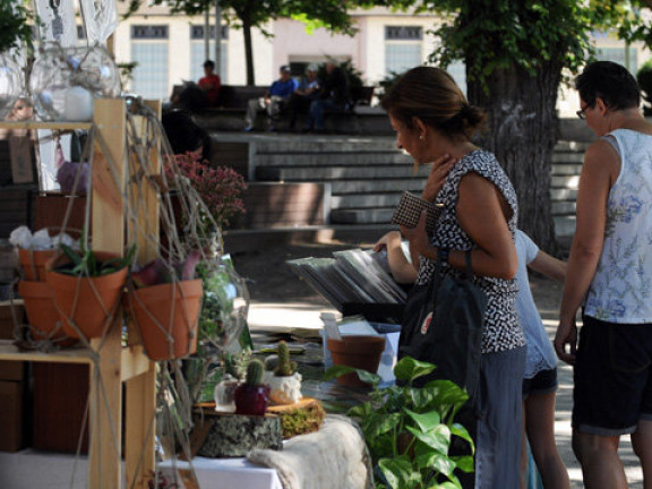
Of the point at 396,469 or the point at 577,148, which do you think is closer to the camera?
the point at 396,469

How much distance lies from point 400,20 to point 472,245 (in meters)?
39.3

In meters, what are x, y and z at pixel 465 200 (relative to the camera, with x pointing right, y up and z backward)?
(0.41, 0.13, -3.52)

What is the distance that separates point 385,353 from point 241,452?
1.11m

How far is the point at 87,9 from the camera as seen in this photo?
6169 mm

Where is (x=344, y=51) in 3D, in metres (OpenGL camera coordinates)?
(0.66, 6.82, -42.71)

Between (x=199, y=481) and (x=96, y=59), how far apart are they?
3.47ft

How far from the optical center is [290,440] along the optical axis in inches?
128

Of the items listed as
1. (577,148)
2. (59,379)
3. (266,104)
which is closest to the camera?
(59,379)

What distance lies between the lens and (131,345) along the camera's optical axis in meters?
2.77

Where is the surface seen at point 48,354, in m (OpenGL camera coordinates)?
(-0.62, -0.24, -2.69)

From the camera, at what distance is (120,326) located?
270 centimetres

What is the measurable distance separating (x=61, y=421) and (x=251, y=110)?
1939 centimetres

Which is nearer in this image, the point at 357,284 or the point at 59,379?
the point at 59,379

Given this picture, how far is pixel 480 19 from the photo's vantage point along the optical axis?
33.5 ft

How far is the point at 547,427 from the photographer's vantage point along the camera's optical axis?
430 cm

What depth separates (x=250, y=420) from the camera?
10.1 feet

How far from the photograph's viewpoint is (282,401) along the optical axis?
3.37m

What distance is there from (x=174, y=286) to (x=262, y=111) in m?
20.3

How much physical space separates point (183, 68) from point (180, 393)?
131 ft

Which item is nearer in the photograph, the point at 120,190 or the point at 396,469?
the point at 120,190

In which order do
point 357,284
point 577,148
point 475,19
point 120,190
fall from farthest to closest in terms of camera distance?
1. point 577,148
2. point 475,19
3. point 357,284
4. point 120,190

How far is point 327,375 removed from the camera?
3.73 meters
